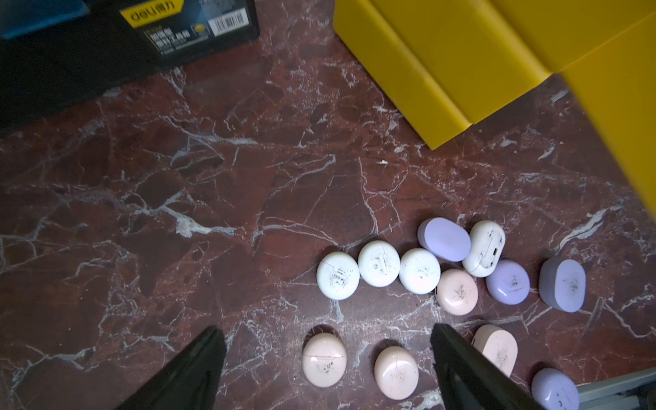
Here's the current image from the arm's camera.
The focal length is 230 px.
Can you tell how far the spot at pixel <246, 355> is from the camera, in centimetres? The spot at pixel <246, 355> sits about 25.8 cm away.
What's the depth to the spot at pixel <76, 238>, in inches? 10.0 in from the camera.
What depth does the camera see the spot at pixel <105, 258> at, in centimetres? Close to 25.5 cm.
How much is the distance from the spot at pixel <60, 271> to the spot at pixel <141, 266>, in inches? Around 3.2 in, point to point.
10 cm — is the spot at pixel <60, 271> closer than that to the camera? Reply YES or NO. NO.
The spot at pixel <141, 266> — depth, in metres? About 0.257 m from the camera.
